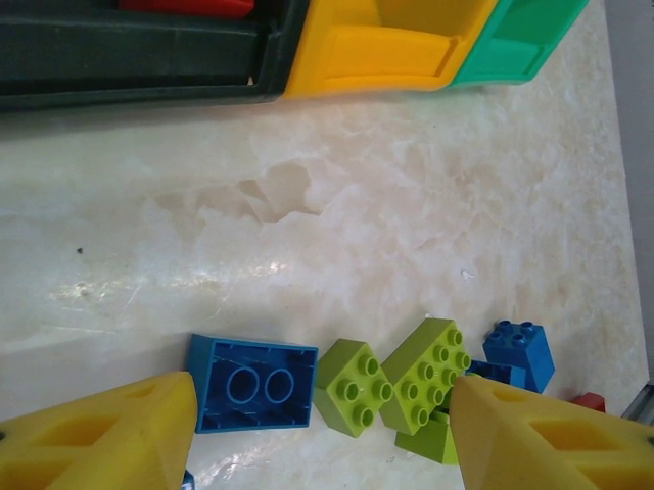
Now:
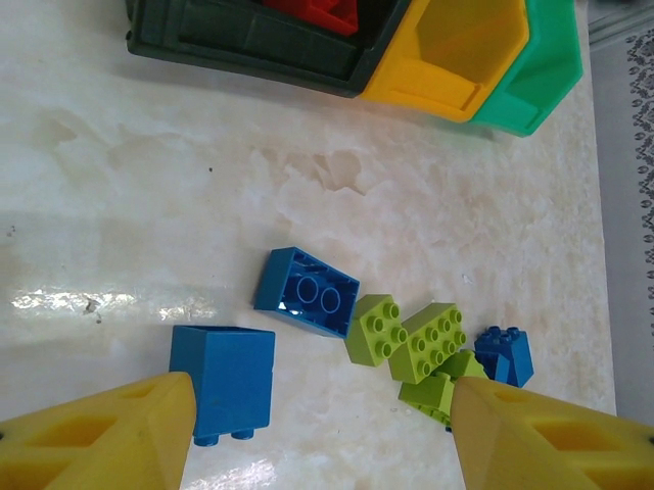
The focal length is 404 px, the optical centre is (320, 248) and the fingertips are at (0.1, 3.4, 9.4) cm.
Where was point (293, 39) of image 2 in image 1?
[151, 46]
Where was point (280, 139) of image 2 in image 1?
[184, 175]
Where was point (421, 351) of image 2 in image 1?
[413, 399]
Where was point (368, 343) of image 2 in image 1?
[342, 414]
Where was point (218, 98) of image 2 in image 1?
[72, 144]
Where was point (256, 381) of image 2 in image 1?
out of view
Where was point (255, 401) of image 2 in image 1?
out of view
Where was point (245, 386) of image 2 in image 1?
out of view
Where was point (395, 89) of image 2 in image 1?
[333, 75]
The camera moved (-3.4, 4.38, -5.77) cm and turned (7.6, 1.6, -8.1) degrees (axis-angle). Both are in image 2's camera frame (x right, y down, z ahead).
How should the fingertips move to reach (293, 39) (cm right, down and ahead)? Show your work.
In image 1: (151, 46)
Lens distortion: small
With the camera's turn undone = (151, 46) rotated by (-7.6, -1.6, 8.1) degrees = (173, 86)
Parallax in x = 173 - 293 = -120 px
Pixels from centre = 173 - 320 = -147 px
Depth = (focal length · move right - pixels from centre · move ahead) / parallax = (404 · (-3.4) - (-147) · (-5.77)) / (-120) = (-1373.6 - 848.19) / (-120) = -2221.79 / (-120) = 18.5 cm
Right of the camera = (x - centre x) · depth / focal length = (293 - 320) · 18.5 / 404 = -1.2 cm
Down from the camera = (y - centre y) · depth / focal length = (39 - 248) · 18.5 / 404 = -9.6 cm
Offset = (right, down, depth) - fingertips = (-1.2, -9.6, 18.5) - (0.1, 3.4, 9.4) = (-1.3, -13.0, 9.1) cm
If I closed now, would that point be between the fingertips? no
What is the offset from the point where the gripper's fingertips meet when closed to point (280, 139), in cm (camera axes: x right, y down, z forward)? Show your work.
In image 1: (184, 175)
Lens distortion: small
With the camera's turn undone = (184, 175) rotated by (-7.6, -1.6, 8.1) degrees = (182, 210)
Parallax in x = 182 - 280 = -98 px
Pixels from centre = 182 - 320 = -138 px
Depth = (focal length · move right - pixels from centre · move ahead) / parallax = (404 · (-3.4) - (-138) · (-5.77)) / (-98) = (-1373.6 - 796.26) / (-98) = -2169.86 / (-98) = 22.1 cm
Right of the camera = (x - centre x) · depth / focal length = (280 - 320) · 22.1 / 404 = -2.2 cm
Down from the camera = (y - centre y) · depth / focal length = (139 - 248) · 22.1 / 404 = -6.0 cm
Offset = (right, down, depth) - fingertips = (-2.2, -6.0, 22.1) - (0.1, 3.4, 9.4) = (-2.3, -9.4, 12.7) cm
If I closed now, would that point be between the fingertips? no
